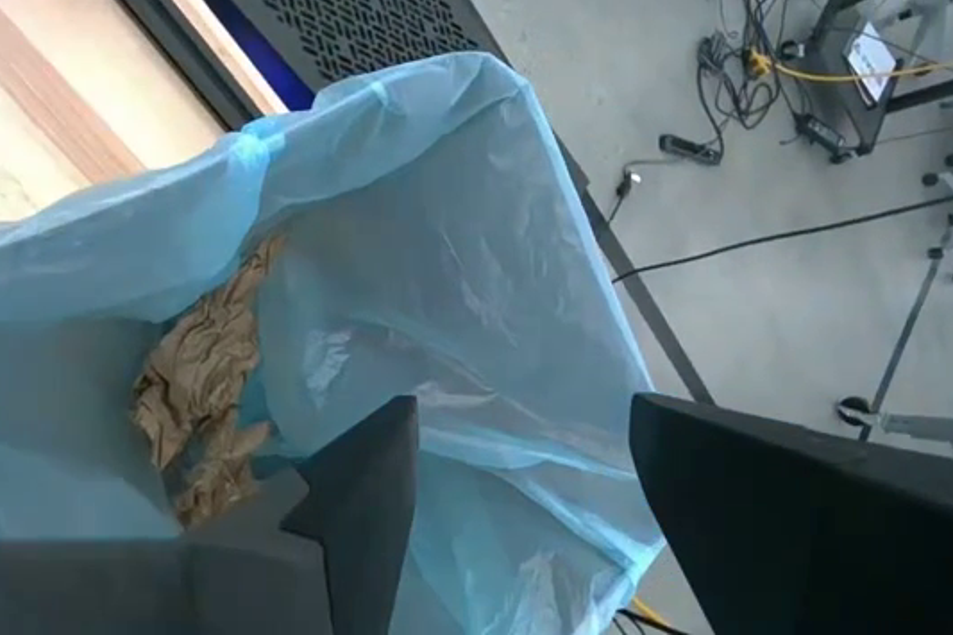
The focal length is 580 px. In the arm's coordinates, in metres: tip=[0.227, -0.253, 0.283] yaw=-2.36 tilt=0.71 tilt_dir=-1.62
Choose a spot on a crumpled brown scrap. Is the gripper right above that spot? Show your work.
Crumpled brown scrap: pixel (208, 394)
Where the gripper would land: (524, 414)
Offset right in the picture ≈ -0.024 m
Offset up in the picture ≈ -0.003 m
Picture right, in the arm's axes = (cos(yaw), sin(yaw)) = (cos(-2.36), sin(-2.36)) = (-0.710, -0.704)
Picture up, in the arm's axes = (-sin(yaw), cos(yaw)) = (0.704, -0.710)
Move = offset right * picture right + offset up * picture up = -0.024 * (-0.710, -0.704) + (-0.003) * (0.704, -0.710) = (0.015, 0.019) m
Goal = tip + move = (0.227, -0.253) + (0.015, 0.019) = (0.242, -0.234) m
Distance to move = sqrt(0.015^2 + 0.019^2) = 0.024 m
Lined up (within 0.02 m)? 0.024 >= 0.02, so no
